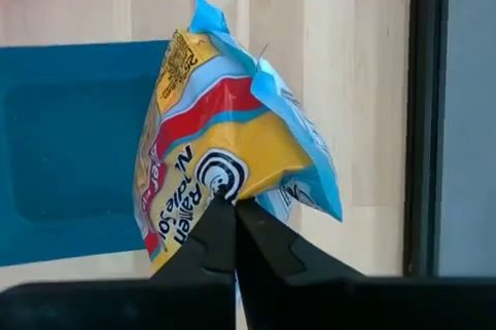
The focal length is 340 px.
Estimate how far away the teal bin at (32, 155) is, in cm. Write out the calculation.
Real size ≈ 16.3 cm
Edge pixels: (46, 47), (56, 258)
Size in pixels = √((56 - 46)² + (258 - 47)²) = 211 px
Depth = focal length · real size / size in pixels = 340 · 16.3 / 211 = 26.3 cm
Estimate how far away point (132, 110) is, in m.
0.264
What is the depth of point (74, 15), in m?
0.254
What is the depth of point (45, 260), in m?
0.260
